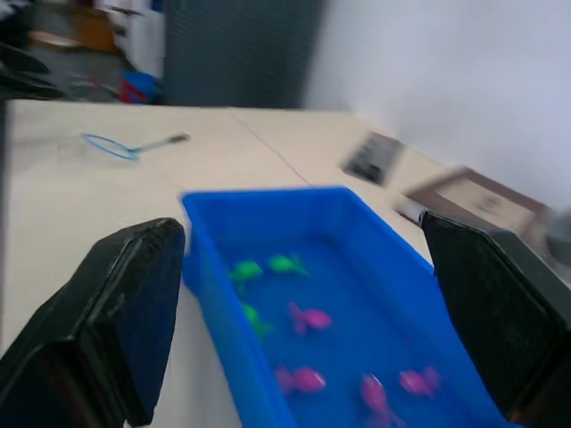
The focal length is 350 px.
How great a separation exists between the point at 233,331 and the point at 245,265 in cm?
11.3

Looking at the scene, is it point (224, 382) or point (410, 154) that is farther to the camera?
point (410, 154)

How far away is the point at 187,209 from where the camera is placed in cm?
29.0

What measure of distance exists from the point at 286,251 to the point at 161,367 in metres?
0.289

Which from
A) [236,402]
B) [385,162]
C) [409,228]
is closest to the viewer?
[236,402]

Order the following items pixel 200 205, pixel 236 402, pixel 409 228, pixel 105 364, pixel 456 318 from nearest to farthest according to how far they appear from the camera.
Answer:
1. pixel 105 364
2. pixel 456 318
3. pixel 236 402
4. pixel 200 205
5. pixel 409 228

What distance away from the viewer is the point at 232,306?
217 mm

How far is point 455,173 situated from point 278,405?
64.8 centimetres

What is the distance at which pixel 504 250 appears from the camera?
69 mm

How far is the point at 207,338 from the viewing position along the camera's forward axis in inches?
10.29

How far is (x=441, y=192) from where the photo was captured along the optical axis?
1.982 feet

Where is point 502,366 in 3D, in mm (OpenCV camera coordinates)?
(42, 30, 67)

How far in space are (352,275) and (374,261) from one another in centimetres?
2.7

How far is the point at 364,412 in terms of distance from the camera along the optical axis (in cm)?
23.2

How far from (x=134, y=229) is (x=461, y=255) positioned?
7.5 cm

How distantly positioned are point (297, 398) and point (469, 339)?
18.6 centimetres

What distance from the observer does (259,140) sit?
65.6 centimetres

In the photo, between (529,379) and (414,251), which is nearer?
(529,379)

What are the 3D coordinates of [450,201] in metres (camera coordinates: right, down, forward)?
(0.273, -0.018, 0.578)

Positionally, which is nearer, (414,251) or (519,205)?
(414,251)

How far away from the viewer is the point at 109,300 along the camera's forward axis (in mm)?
59

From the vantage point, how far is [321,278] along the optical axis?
0.338 metres

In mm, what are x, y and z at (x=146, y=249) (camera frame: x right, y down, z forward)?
(-30, 8, 74)
